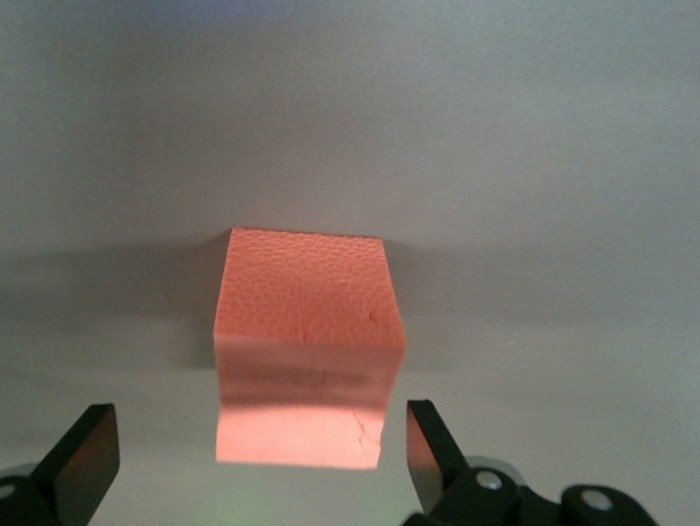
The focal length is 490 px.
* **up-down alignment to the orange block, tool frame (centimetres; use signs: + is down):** -3.3
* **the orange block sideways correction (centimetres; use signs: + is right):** +1.4
